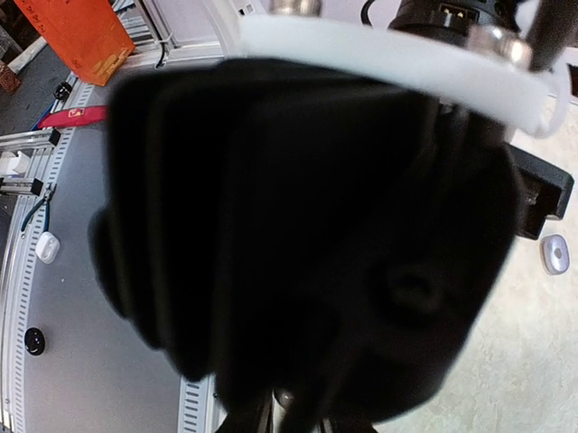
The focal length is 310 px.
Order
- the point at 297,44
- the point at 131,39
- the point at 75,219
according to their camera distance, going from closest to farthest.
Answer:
the point at 297,44 → the point at 75,219 → the point at 131,39

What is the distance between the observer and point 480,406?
314 millimetres

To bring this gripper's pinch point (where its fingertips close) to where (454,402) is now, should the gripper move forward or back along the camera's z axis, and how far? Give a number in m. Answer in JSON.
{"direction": "forward", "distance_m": 0.228}

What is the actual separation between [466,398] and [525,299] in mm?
168

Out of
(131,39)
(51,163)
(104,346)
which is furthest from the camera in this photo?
(131,39)

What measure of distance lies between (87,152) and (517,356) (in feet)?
2.611

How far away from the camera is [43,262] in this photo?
1.390ft

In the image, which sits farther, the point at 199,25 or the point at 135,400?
the point at 199,25

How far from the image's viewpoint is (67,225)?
442 mm

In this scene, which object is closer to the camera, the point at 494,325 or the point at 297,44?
the point at 297,44

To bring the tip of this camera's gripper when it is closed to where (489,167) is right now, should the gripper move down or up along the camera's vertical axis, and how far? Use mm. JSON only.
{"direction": "up", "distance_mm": 60}

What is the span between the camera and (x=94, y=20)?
42.6 centimetres

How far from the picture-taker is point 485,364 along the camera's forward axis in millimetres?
333

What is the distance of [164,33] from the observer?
0.511 metres

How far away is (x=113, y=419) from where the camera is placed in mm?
340

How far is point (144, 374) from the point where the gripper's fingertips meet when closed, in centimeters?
38.0

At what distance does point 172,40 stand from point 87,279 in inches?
19.08

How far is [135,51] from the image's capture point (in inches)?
21.95

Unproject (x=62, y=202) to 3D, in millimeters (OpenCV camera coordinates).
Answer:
(-415, -23, 457)

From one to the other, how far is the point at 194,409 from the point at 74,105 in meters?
0.634

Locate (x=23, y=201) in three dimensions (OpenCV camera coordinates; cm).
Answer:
(-54.8, -2.8, 46.9)

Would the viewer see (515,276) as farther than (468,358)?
Yes

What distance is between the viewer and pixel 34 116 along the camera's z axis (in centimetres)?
161.4

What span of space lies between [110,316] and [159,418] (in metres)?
0.166

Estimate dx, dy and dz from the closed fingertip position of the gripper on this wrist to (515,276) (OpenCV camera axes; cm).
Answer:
(33.1, 3.8, 27.2)

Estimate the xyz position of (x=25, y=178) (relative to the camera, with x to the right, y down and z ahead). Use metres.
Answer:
(-0.566, -0.079, 0.487)

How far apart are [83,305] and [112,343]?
3.20 inches
